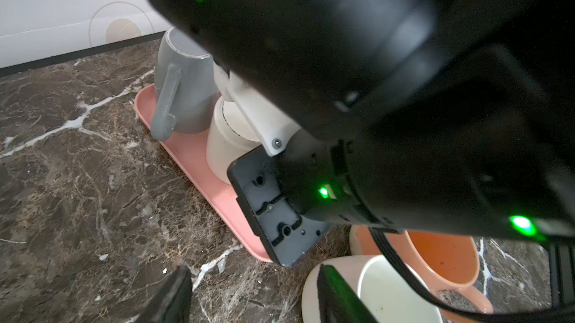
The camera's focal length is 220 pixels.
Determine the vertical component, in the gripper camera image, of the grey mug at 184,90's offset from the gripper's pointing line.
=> up 3.5 cm
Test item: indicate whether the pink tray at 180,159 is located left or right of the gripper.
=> left
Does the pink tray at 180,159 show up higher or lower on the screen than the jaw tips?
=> higher
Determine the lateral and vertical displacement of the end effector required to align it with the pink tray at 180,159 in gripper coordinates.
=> left 8.9 cm; down 4.4 cm
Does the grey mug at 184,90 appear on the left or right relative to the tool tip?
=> left
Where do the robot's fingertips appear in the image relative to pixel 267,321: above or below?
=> above
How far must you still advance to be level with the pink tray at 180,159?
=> 18.0 cm
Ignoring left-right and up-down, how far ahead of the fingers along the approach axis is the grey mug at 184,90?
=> 18.2 cm
